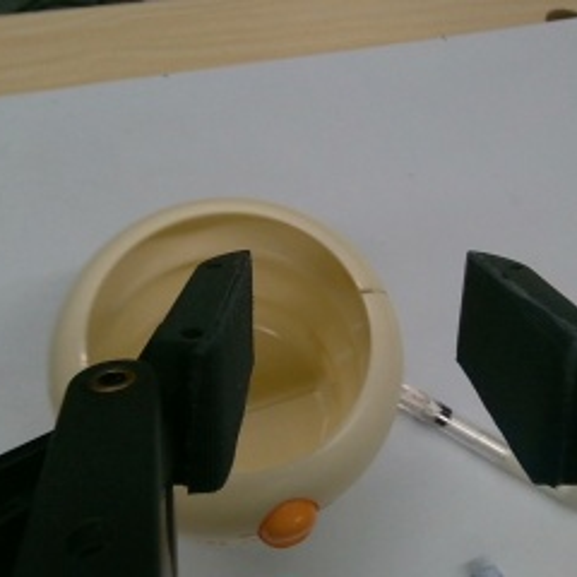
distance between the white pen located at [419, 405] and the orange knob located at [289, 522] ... 125 mm.
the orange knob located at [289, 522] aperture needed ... 15 mm.
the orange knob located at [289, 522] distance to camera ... 130 mm.
